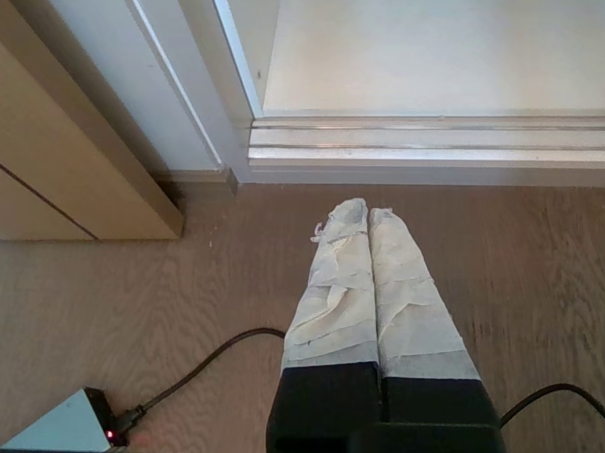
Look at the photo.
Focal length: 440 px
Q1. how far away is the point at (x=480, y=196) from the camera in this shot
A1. 79.8 centimeters

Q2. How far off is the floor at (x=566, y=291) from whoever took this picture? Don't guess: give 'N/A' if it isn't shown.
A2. 70.5 centimeters

